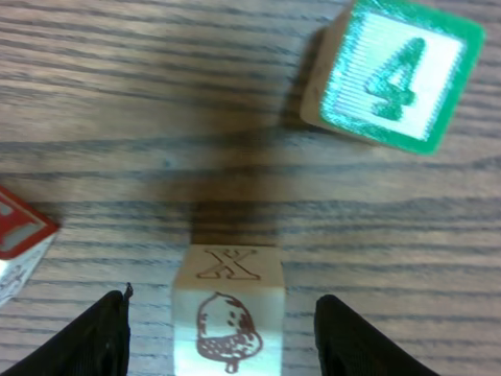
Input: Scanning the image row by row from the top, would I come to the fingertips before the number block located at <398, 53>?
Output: no
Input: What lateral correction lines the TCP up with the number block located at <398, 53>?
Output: right: 3.7 cm
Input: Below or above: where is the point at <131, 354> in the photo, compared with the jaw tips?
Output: below
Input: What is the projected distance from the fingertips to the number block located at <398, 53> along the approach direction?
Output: approx. 0.8 cm
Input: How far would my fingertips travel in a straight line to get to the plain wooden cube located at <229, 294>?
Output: approx. 1.3 cm
